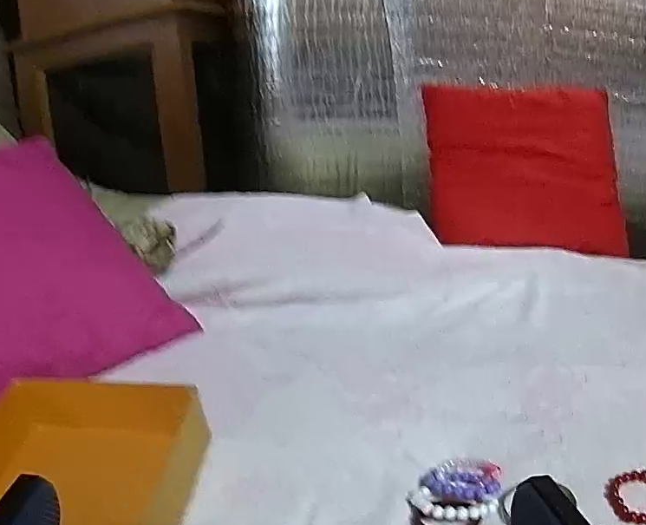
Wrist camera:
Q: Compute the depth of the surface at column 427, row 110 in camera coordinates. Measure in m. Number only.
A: 1.088
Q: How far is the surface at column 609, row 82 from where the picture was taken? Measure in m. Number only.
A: 1.001
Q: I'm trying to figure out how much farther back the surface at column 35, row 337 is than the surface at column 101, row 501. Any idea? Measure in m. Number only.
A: 0.123
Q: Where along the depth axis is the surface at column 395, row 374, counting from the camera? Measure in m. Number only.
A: 0.544
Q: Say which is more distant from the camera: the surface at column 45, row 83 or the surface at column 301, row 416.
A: surface at column 45, row 83
